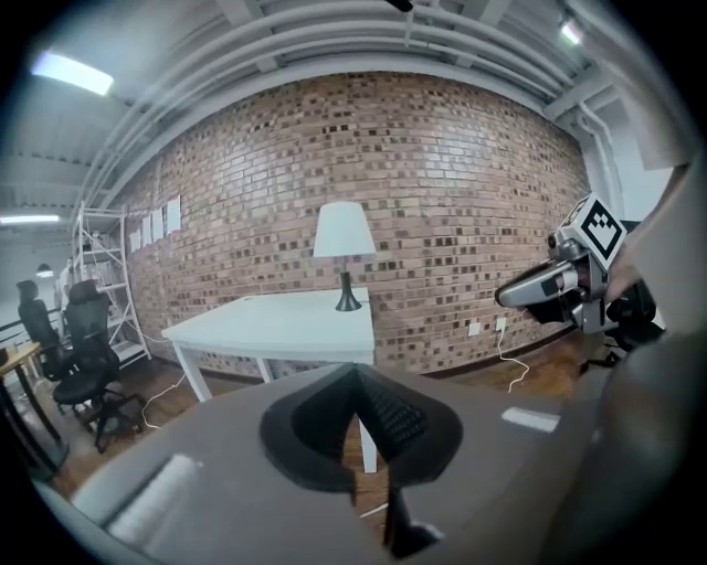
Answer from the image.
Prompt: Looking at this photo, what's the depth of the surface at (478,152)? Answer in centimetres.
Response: approx. 79.7 centimetres

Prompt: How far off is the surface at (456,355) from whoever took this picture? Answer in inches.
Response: approx. 40.7 inches

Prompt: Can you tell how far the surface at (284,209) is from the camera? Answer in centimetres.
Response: approx. 91.9 centimetres

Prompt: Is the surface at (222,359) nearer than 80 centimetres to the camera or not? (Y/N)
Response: N

